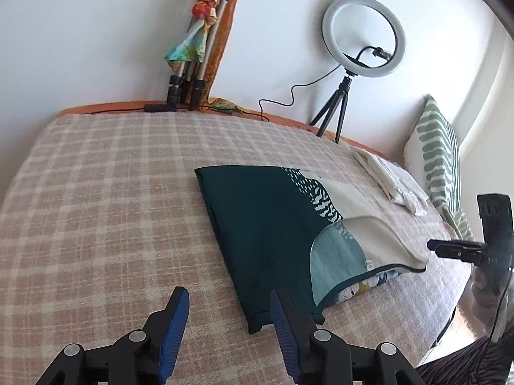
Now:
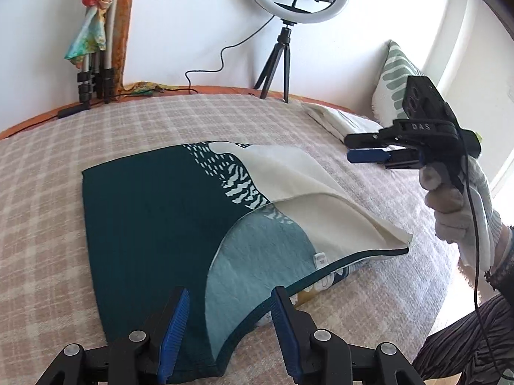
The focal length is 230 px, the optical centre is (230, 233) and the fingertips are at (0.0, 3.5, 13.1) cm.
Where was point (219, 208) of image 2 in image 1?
[311, 218]
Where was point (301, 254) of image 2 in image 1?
[357, 259]
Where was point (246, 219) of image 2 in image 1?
[328, 228]
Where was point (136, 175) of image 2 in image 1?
[249, 183]
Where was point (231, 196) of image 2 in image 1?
[318, 211]
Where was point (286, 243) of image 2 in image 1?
[350, 250]
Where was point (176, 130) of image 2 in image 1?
[262, 152]
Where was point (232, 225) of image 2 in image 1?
[320, 231]
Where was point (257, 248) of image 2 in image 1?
[335, 249]
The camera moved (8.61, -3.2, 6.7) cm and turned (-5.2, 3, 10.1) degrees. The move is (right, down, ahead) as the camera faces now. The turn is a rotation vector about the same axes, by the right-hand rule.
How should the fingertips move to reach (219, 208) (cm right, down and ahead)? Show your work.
In image 1: (311, 218)
Lens distortion: too large to triangulate
Depth ≈ 19.5 cm
Right of the camera = (x - centre x) × depth / focal length = (219 - 230) × 19.5 / 230 = -0.9 cm
Down from the camera = (y - centre y) × depth / focal length = (208 - 233) × 19.5 / 230 = -2.1 cm
Offset = (right, down, depth) - fingertips = (-0.9, -2.1, 19.5) - (0.0, 3.5, 13.1) = (-0.9, -5.6, 6.4) cm
If I closed now, would that point be between the fingertips? no
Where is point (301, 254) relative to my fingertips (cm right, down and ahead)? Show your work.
In image 1: (357, 259)
Lens distortion: too large to triangulate
Depth ≈ 18.6 cm
Right of the camera ≈ 6.0 cm
Down from the camera ≈ 1.8 cm
Offset = (right, down, depth) - fingertips = (6.0, 1.8, 18.6) - (0.0, 3.5, 13.1) = (6.0, -1.7, 5.5) cm
If I closed now, would that point be between the fingertips? no
